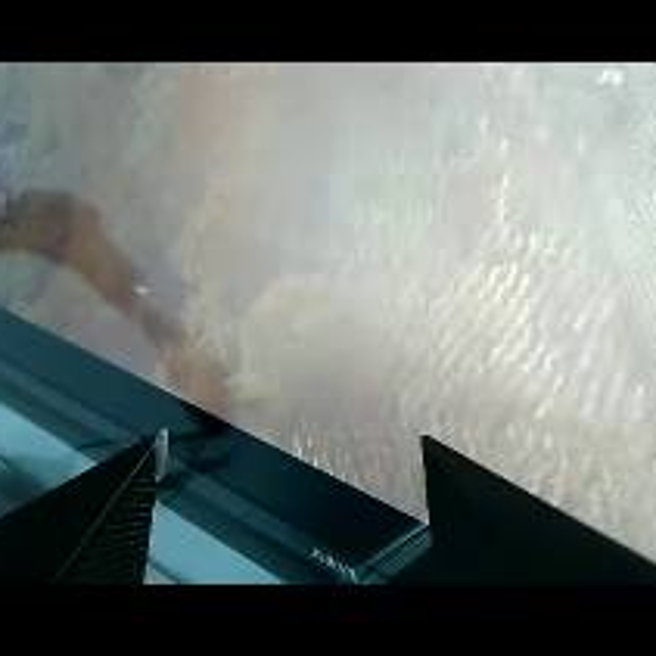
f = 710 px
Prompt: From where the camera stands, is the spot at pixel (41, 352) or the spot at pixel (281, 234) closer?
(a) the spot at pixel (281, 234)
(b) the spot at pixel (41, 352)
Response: a

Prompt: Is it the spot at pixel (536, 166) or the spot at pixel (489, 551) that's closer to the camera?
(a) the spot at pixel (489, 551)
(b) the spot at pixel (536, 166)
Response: a

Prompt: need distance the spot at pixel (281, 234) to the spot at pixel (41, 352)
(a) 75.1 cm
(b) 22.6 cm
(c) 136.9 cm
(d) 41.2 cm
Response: b

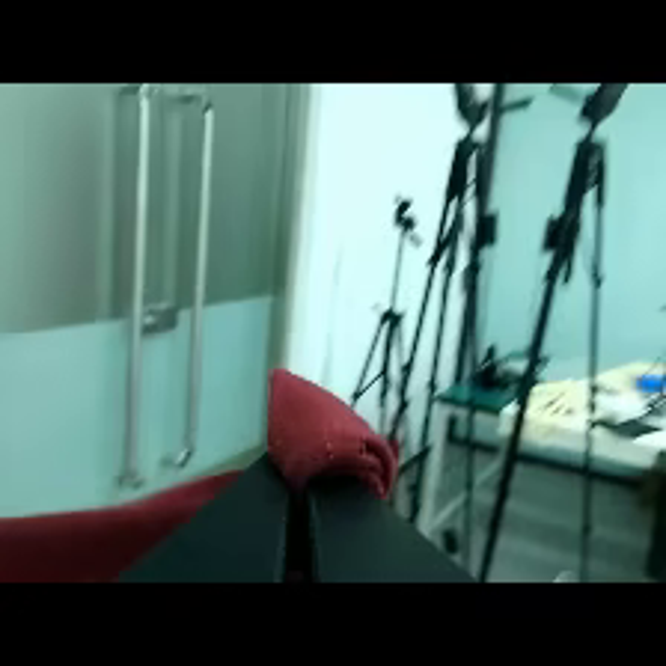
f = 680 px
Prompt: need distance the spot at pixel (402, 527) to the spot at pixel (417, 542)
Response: 0.7 cm

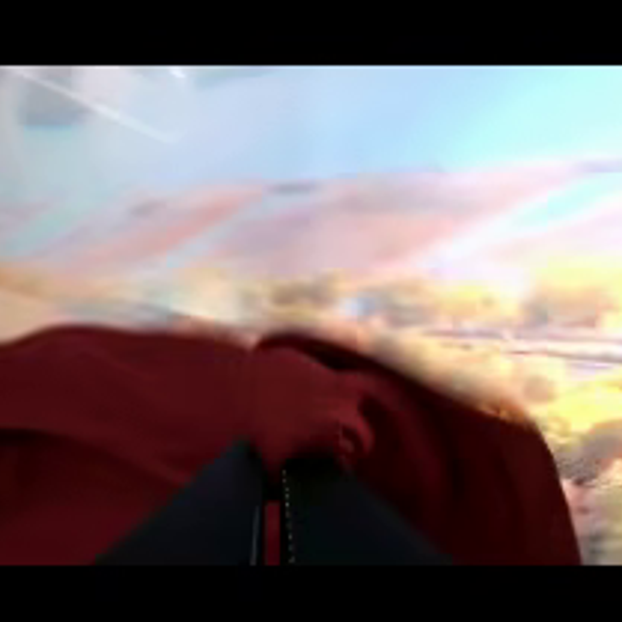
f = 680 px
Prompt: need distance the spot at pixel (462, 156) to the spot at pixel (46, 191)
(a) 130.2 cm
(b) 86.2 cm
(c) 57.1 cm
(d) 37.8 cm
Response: d

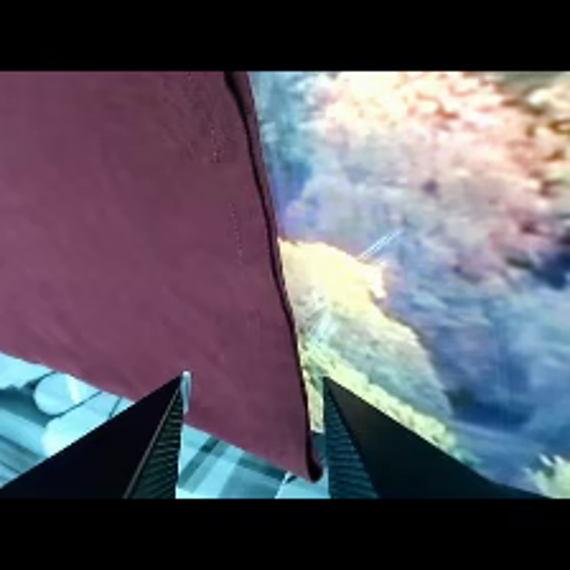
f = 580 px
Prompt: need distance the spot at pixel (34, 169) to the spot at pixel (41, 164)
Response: 1.0 cm

